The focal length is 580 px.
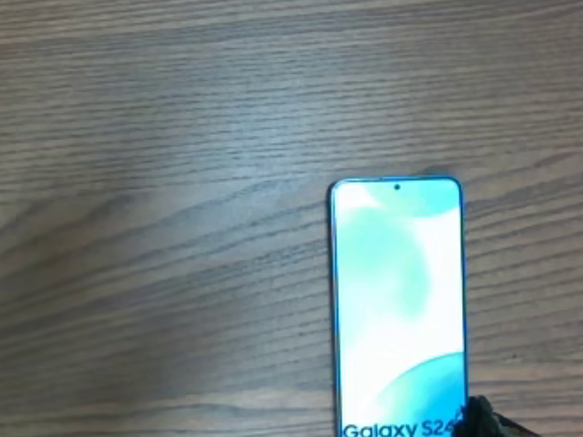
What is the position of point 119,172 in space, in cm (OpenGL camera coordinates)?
(-9.8, 2.6, -31.6)

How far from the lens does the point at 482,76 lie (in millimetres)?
362

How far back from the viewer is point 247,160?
332 millimetres

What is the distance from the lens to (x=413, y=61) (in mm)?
353

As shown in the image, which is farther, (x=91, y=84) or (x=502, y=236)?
(x=502, y=236)

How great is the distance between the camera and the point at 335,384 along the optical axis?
1.111ft

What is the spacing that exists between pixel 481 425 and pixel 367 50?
0.28m

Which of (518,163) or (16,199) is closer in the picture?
(16,199)

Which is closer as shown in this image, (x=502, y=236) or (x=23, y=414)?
(x=23, y=414)

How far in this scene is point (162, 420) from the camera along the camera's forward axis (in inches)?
12.63

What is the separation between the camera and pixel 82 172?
312 millimetres

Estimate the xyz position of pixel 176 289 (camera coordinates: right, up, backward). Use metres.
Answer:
(-0.066, -0.041, -0.323)

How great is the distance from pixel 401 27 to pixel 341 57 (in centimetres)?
4.0

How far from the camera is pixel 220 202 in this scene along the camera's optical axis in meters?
0.33

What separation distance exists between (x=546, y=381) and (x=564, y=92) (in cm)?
17.1

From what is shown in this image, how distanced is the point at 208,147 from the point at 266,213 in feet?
0.17

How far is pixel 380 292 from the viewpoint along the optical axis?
1.115 feet

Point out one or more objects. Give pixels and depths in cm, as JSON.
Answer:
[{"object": "phone", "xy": [399, 317], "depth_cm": 34.2}]
